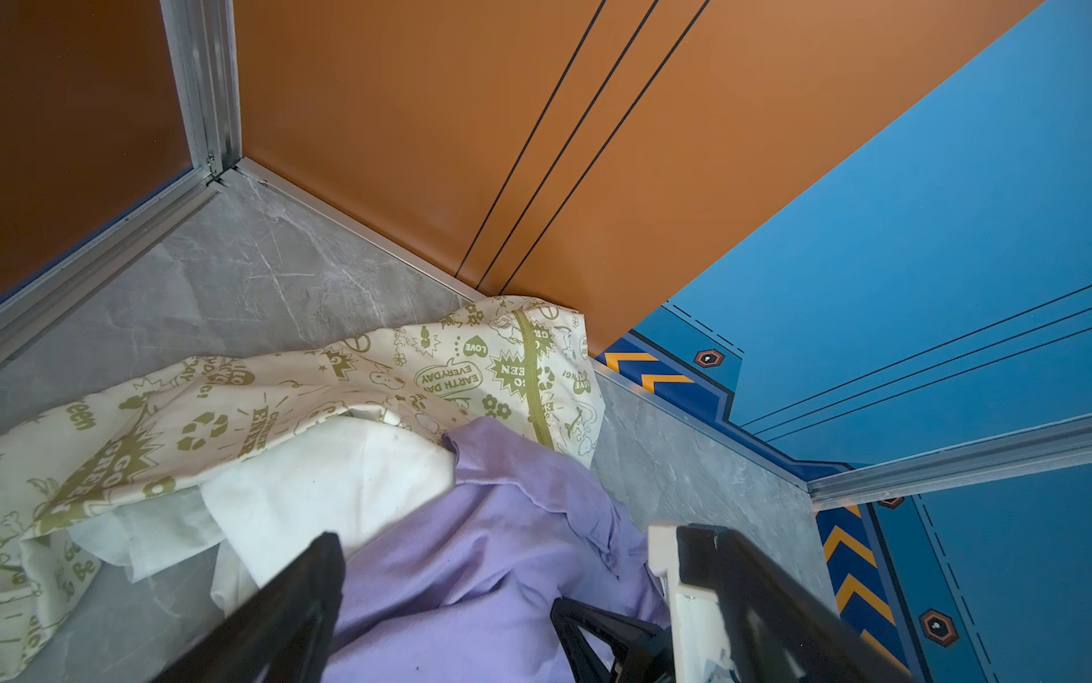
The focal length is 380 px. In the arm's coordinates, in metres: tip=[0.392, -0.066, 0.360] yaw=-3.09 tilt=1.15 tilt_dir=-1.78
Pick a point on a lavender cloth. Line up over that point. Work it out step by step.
Lavender cloth: at (456, 581)
Spot straight below the gripper: (362, 600)
Offset right in the picture ≈ 0.054 m
Offset up in the picture ≈ 0.009 m
Picture right, in the arm's axes = (cos(yaw), sin(yaw)) = (cos(-3.09), sin(-3.09)) = (-0.999, -0.052)
Picture up, in the arm's axes = (-sin(yaw), cos(yaw)) = (0.052, -0.999)
Move = offset right × picture right + offset up × picture up = 0.054 × (-0.999, -0.052) + 0.009 × (0.052, -0.999) = (-0.053, -0.012) m
Goal = tip + move = (0.392, -0.066) + (-0.053, -0.012) = (0.339, -0.078) m
Distance to move = √((-0.053)² + (-0.012)²) = 0.054 m
Already lined up (within 0.02 m)? 0.054 ≥ 0.02, so no
